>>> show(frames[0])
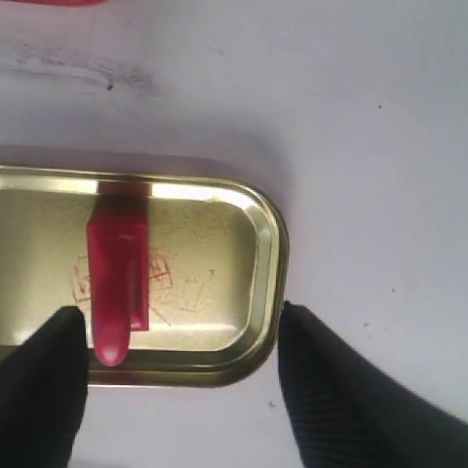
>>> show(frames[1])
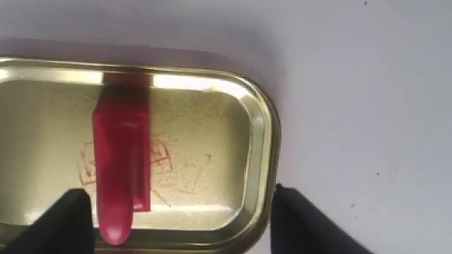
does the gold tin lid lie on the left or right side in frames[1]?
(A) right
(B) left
B
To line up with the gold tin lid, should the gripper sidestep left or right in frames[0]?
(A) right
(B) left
B
